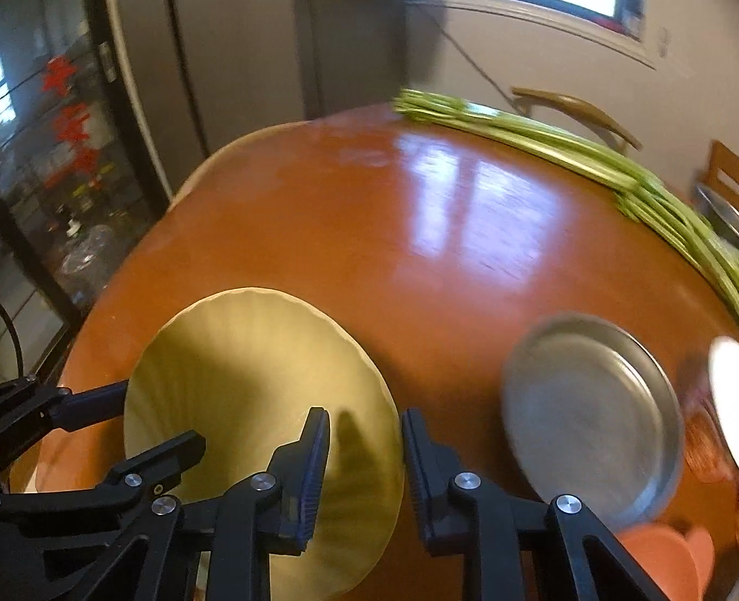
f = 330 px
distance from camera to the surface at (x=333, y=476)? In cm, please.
12 cm
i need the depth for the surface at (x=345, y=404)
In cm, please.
13 cm
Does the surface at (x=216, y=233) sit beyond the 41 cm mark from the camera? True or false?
false
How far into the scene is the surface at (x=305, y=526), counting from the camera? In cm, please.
7 cm
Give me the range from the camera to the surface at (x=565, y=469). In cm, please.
14 cm
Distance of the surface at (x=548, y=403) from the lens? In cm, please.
17 cm
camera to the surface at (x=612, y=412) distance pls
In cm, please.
16 cm
